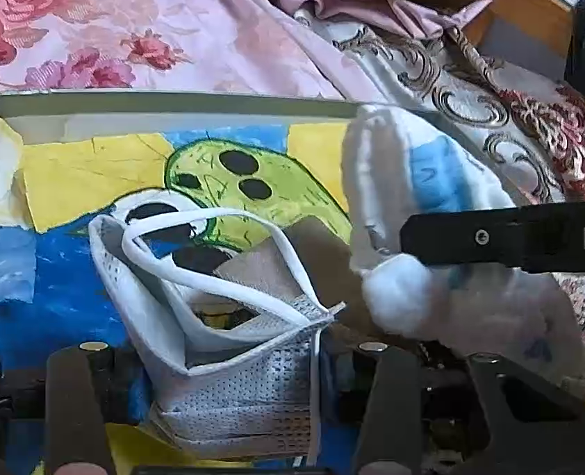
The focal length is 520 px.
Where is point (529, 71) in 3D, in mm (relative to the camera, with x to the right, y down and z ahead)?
(253, -168, 487)

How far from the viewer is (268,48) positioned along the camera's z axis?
0.440m

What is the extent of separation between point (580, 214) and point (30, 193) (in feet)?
0.788

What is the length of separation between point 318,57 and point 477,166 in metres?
0.294

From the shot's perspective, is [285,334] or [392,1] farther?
[392,1]

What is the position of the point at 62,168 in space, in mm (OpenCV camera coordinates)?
(-124, -37, 261)

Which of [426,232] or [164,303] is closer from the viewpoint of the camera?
[164,303]

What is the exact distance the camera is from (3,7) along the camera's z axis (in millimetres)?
332

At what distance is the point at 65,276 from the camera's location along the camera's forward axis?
0.709ft

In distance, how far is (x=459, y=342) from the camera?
173 millimetres

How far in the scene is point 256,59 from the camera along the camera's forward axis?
44.1cm

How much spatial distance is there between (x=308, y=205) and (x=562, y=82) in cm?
34.2

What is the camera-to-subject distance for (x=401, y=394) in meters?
0.085

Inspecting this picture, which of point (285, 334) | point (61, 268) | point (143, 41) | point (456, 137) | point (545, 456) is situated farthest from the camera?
point (456, 137)

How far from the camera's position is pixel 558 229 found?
0.430 ft

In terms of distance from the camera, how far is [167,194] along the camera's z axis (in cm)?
28.2

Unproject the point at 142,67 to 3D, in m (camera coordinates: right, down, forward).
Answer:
(-0.107, -0.124, 0.353)

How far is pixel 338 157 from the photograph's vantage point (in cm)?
36.5

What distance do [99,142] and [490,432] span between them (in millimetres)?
272

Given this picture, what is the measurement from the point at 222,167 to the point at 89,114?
8.6 cm

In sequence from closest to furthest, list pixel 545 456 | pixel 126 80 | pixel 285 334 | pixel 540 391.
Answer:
pixel 545 456
pixel 540 391
pixel 285 334
pixel 126 80

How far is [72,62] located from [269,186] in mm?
171

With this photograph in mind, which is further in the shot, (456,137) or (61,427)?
(456,137)
